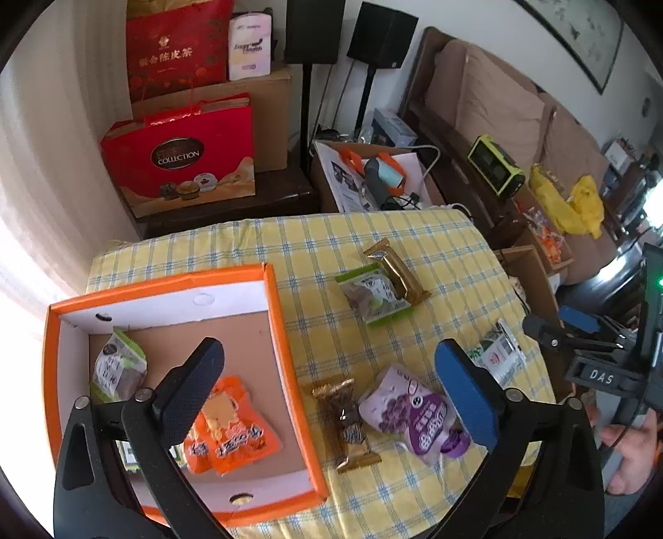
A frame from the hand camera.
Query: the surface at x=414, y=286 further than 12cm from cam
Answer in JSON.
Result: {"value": true}
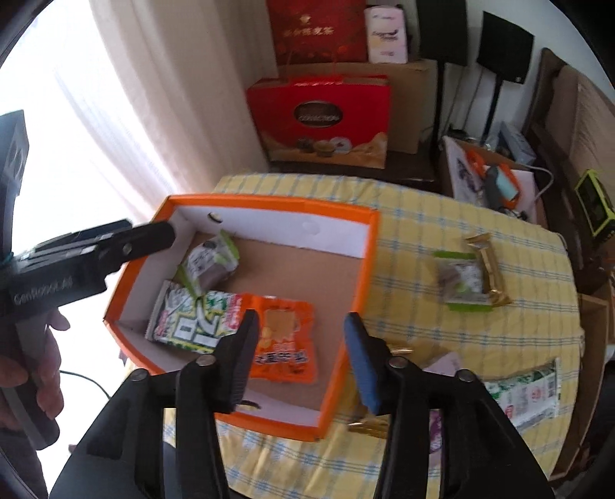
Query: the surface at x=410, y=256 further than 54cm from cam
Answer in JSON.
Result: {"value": false}
